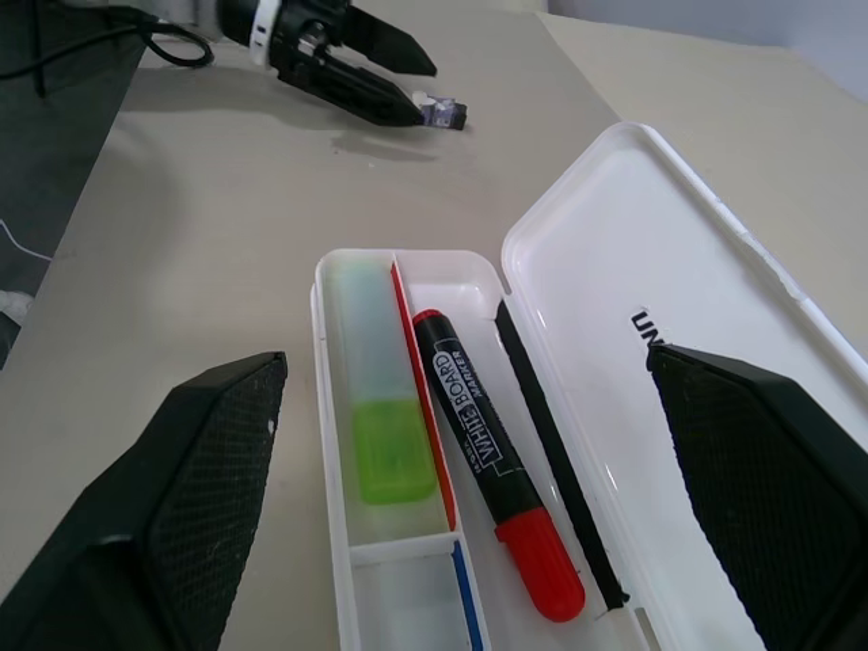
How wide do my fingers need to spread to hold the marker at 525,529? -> 1.6 centimetres
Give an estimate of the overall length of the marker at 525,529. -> 11.9 centimetres
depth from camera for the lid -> 19.3 centimetres
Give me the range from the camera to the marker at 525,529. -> 16.7 centimetres
